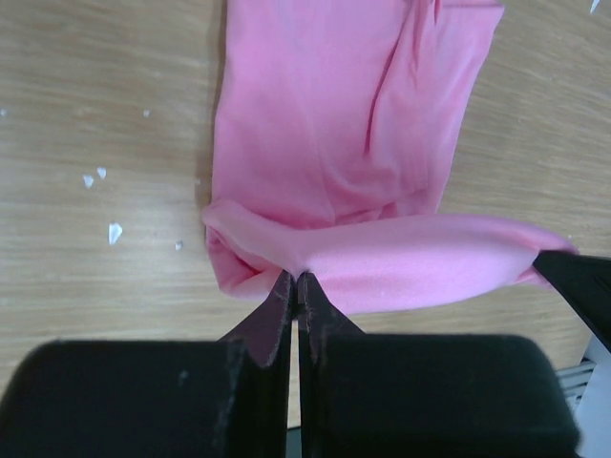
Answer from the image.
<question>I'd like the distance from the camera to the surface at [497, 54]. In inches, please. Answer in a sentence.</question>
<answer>The surface at [497, 54] appears at a camera distance of 14.5 inches.</answer>
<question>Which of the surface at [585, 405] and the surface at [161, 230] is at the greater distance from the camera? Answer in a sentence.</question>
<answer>Seen from the camera, of the surface at [585, 405] and the surface at [161, 230] the further one is the surface at [585, 405].</answer>
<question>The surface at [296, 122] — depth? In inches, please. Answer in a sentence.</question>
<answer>Seen from the camera, the surface at [296, 122] lies at a depth of 11.6 inches.</answer>
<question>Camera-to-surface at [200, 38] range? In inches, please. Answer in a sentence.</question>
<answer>In camera coordinates, the surface at [200, 38] has a depth of 10.1 inches.</answer>
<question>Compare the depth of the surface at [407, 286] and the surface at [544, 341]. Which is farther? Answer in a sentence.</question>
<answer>From the camera's viewpoint, the farther of the surface at [407, 286] and the surface at [544, 341] is the surface at [544, 341].</answer>
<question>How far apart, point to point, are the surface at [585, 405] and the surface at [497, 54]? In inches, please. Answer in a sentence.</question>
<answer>Taking depth into account, the surface at [585, 405] and the surface at [497, 54] are 27.2 inches apart.</answer>
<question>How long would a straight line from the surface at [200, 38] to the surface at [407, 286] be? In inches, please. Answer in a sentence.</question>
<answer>A straight line from the surface at [200, 38] to the surface at [407, 286] would be 8.4 inches long.</answer>
